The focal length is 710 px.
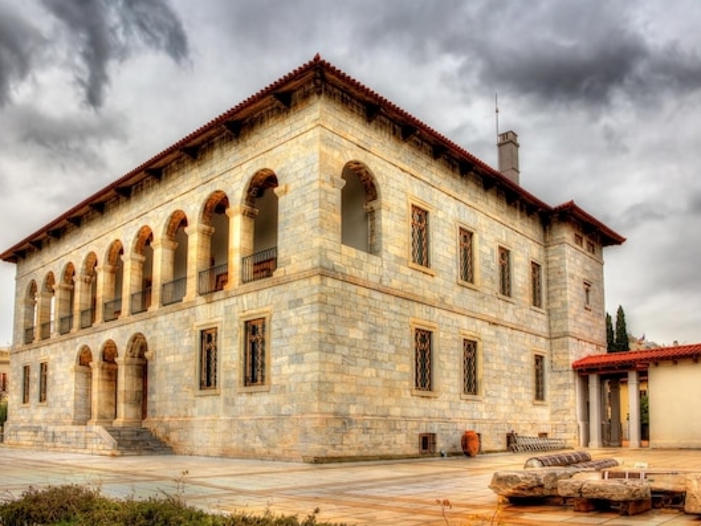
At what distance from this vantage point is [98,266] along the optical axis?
25189mm

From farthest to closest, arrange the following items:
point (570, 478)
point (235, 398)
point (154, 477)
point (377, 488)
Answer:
point (235, 398) → point (154, 477) → point (377, 488) → point (570, 478)

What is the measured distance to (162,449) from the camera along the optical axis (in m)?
19.9

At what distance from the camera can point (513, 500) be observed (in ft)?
27.7

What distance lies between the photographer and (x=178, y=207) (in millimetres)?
21427

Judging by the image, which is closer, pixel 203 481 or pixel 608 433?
pixel 203 481

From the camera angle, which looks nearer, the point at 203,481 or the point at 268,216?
the point at 203,481

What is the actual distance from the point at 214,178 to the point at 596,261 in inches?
649

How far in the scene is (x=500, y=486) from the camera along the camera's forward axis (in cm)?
838

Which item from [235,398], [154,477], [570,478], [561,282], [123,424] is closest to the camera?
[570,478]

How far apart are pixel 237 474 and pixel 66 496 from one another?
553cm

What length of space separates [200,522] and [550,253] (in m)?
22.4

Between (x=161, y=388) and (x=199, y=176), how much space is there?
6.27 metres

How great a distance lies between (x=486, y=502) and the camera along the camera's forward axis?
8687 millimetres

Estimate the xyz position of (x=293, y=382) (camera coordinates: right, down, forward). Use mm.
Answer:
(-1302, 2723, 16245)

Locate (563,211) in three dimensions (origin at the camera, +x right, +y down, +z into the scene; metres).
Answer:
(7.71, -1.87, 25.87)

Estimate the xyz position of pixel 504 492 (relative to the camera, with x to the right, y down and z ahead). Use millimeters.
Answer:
(1792, 2673, 8338)

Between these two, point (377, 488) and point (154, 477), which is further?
point (154, 477)

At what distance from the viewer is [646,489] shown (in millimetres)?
7250

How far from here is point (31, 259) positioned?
31347 millimetres

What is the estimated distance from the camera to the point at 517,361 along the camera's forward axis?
23790 millimetres

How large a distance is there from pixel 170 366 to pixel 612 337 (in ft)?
102

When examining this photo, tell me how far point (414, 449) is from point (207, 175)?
374 inches
